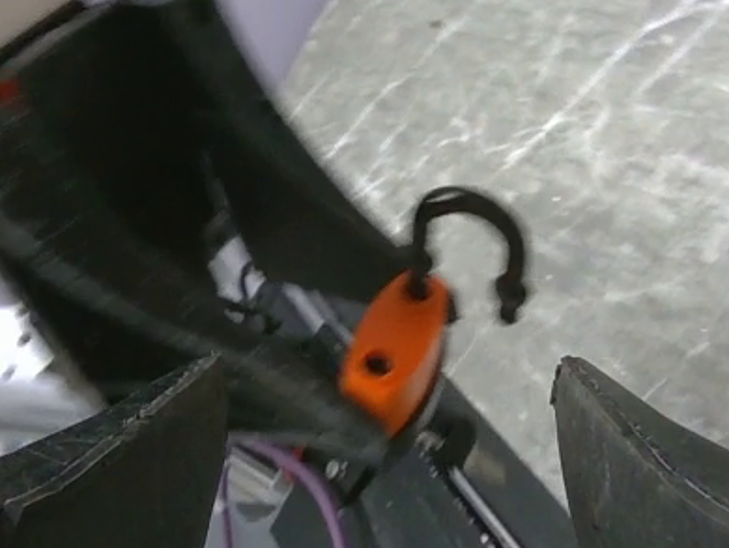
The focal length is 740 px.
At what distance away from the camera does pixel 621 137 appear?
0.373 metres

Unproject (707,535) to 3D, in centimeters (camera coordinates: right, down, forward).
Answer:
(3.2, 2.5, 6.7)

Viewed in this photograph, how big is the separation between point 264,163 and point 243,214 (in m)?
0.027

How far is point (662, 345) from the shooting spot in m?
0.324

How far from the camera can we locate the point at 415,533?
0.403 metres

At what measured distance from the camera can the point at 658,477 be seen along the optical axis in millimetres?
82

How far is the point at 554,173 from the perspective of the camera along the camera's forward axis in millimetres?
402

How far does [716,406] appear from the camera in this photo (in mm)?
299

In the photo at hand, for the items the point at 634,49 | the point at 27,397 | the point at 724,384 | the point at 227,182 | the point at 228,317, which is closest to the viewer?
the point at 228,317

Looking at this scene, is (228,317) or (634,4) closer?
(228,317)

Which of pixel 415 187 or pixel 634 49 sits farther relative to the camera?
pixel 415 187

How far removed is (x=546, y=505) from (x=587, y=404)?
0.257 m

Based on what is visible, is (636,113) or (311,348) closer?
(636,113)

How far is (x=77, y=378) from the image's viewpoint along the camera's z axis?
0.198 m

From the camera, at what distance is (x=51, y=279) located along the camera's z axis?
0.560 ft

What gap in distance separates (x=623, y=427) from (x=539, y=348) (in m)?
0.283

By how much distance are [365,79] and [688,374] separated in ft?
1.169

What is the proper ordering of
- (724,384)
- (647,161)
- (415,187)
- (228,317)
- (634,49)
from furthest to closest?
(415,187), (634,49), (647,161), (724,384), (228,317)

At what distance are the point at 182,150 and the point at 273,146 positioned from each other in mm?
29

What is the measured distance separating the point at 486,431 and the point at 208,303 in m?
0.245

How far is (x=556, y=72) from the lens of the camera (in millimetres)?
422

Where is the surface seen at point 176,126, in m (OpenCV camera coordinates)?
(-0.053, -0.042, 0.213)

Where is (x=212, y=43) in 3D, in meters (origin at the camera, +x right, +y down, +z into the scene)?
(-0.040, -0.061, 0.197)
